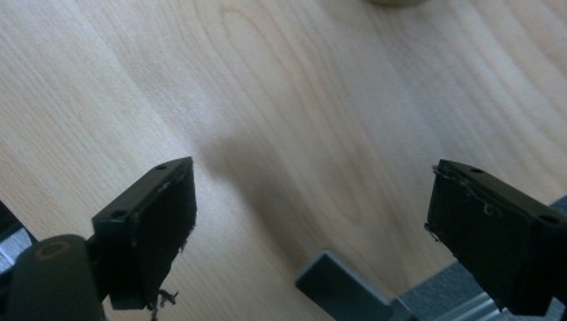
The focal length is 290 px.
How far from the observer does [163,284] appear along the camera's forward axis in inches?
5.31

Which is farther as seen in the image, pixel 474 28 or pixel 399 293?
pixel 399 293

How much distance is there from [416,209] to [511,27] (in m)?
0.085

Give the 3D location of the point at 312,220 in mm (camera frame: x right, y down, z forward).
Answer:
(13, 27, 131)

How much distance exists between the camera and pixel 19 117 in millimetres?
120

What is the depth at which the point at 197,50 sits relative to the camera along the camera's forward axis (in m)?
0.117

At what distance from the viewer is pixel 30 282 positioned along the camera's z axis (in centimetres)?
5.0

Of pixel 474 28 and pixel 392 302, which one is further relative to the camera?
pixel 392 302

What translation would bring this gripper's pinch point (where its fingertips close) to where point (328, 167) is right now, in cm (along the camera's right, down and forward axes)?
(1.1, -0.3, 1.5)

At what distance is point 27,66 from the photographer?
11.6 centimetres

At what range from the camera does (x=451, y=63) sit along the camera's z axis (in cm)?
12.0

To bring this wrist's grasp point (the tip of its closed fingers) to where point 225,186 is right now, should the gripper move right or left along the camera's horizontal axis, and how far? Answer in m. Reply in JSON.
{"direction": "left", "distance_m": 0.034}

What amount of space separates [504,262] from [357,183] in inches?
2.63

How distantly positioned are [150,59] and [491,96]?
0.144 m

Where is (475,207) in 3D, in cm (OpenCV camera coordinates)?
(4.9, 1.2, 7.4)

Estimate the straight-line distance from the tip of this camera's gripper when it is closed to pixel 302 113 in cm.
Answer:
2.8

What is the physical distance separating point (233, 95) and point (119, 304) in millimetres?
83

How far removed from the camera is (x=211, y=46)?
4.59 inches

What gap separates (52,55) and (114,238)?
98 millimetres

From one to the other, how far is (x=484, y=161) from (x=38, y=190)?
0.646 ft

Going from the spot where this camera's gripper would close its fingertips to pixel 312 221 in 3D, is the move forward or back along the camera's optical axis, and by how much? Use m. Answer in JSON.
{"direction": "forward", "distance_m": 0.019}

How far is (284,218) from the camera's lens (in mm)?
131

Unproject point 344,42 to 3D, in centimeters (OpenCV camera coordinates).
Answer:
(2.5, -4.8, 11.8)

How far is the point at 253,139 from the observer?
0.407 feet
